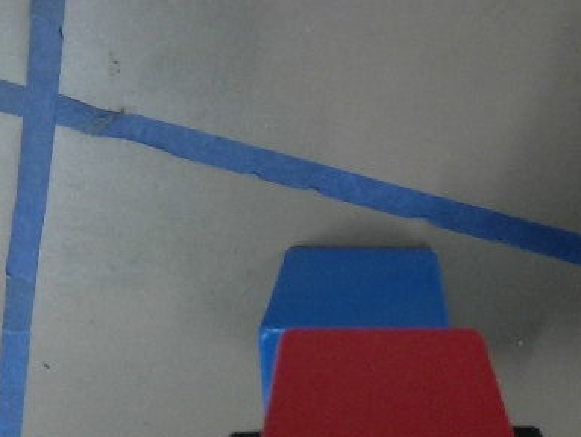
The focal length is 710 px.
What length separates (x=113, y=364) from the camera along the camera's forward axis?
25.3 cm

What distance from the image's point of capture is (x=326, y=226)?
0.729 ft

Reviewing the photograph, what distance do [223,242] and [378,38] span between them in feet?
0.264

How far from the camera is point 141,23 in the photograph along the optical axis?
205mm

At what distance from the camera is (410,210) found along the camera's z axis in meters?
0.216

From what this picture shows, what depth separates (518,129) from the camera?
0.664 feet

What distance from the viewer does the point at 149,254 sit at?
9.21 inches

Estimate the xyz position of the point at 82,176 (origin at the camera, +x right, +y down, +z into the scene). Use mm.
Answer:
(-65, -13, 226)

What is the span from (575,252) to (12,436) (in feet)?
0.699

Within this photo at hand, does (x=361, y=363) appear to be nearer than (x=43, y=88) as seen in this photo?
Yes

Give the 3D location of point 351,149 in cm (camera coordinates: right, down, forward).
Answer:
(1.8, -2.1, 21.1)

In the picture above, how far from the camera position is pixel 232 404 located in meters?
0.253

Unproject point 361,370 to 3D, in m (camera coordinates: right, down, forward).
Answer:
(0.016, 0.033, 0.153)

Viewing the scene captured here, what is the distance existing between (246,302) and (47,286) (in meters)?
0.068

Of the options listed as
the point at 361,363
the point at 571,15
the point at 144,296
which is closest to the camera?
the point at 361,363

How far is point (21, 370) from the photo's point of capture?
0.259 m

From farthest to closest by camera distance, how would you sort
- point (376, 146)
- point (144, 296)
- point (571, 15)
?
1. point (144, 296)
2. point (376, 146)
3. point (571, 15)

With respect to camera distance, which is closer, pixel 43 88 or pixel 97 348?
pixel 43 88

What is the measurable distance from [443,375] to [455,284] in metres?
0.077

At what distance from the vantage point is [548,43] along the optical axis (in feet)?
0.631

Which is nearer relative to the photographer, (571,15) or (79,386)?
(571,15)

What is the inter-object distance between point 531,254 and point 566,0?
7.6cm

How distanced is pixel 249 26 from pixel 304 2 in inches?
0.67
